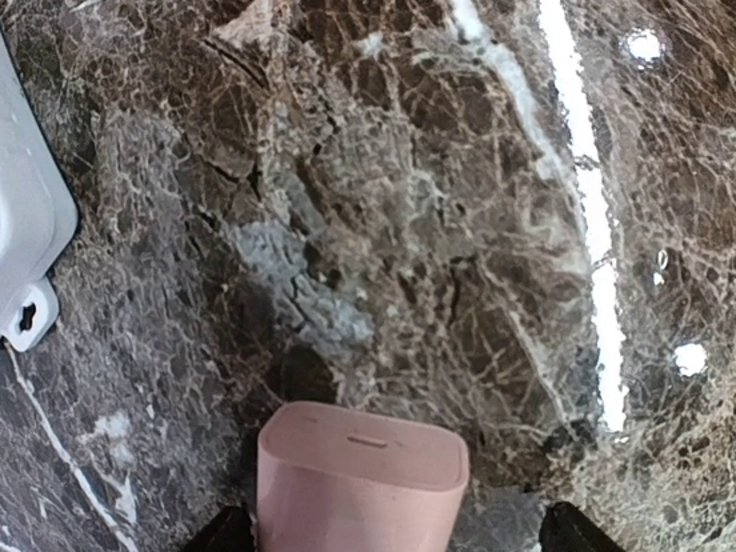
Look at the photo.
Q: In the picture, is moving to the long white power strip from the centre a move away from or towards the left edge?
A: towards
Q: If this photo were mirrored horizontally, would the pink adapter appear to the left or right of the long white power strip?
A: left
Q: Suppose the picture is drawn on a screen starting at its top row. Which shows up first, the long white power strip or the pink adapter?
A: the long white power strip
